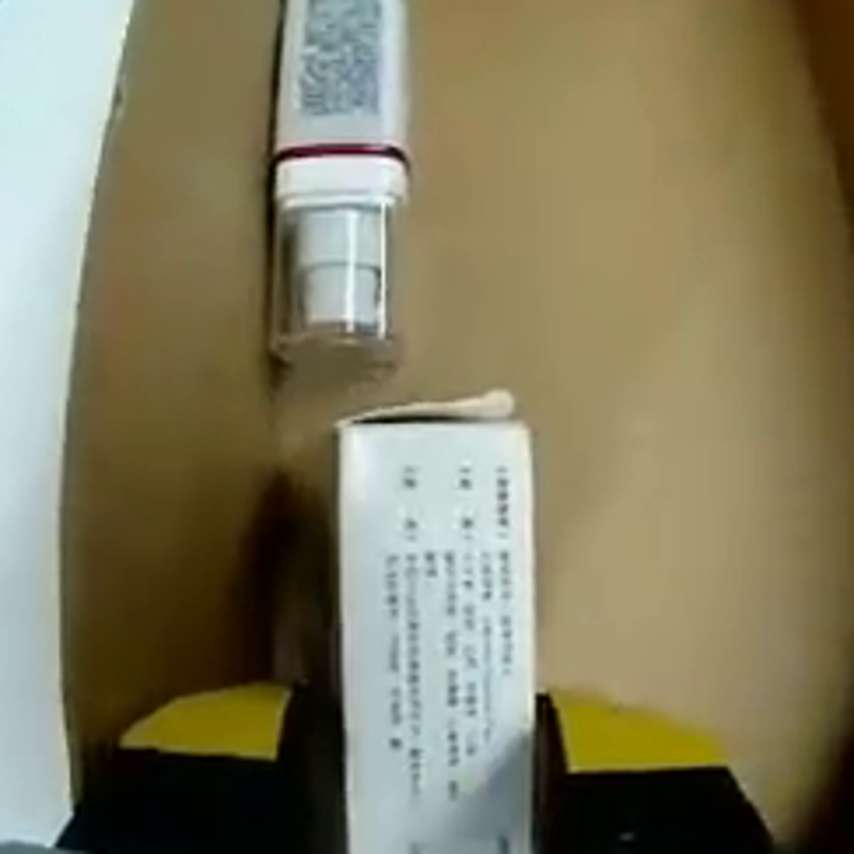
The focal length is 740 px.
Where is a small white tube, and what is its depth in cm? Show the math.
Location: (337, 113)
Edges: (278, 127), (404, 130)
Span in pixels = sqrt((404 - 278)**2 + (130 - 127)**2) = 126 px
Real span ~ 2.6 cm
Depth = focal length * real span / span in pixels = 740 * 2.6 / 126 = 15.3 cm
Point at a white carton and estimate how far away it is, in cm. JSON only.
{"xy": [439, 495], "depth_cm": 9.2}
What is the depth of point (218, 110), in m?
0.122
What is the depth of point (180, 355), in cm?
10.8
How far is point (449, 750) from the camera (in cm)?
8.5
